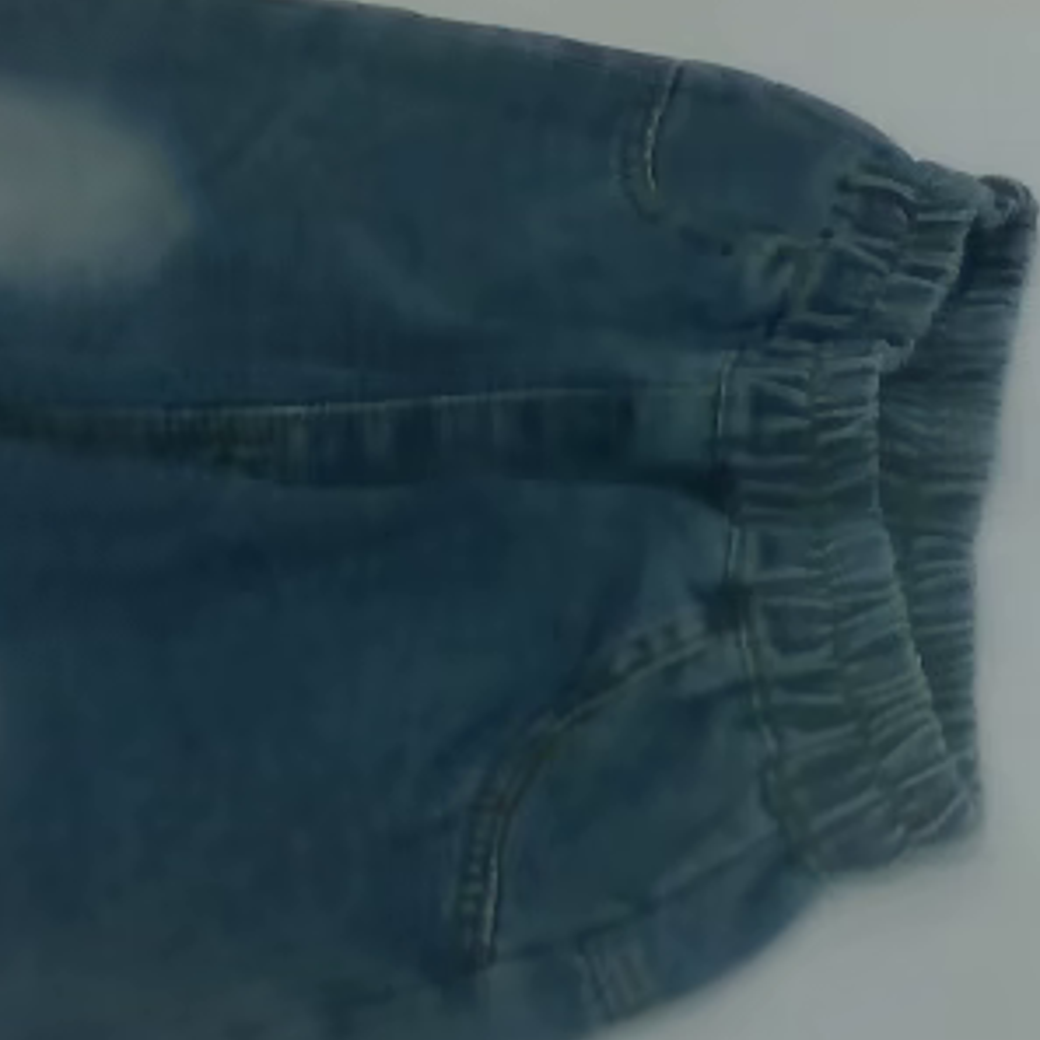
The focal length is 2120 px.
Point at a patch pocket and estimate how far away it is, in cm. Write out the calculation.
Position in the image: (628, 789)
Edge pixels: (471, 832), (756, 736)
Span in pixels = √((756 − 471)² + (832 − 736)²) = 301 px
Physical span ≈ 7.1 cm
Distance from the camera = focal length × physical span / span in pixels = 2120 × 7.1 / 301 = 50.0 cm
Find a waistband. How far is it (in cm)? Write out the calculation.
Position in the image: (863, 411)
Edge pixels: (736, 501), (977, 524)
Span in pixels = √((977 − 736)² + (524 − 501)²) = 242 px
Physical span ≈ 6.2 cm
Distance from the camera = focal length × physical span / span in pixels = 2120 × 6.2 / 242 = 54.3 cm
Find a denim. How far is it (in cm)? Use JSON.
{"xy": [278, 579], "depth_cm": 55.6}
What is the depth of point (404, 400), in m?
0.579
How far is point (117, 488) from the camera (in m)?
0.578
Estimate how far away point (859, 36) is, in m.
0.676
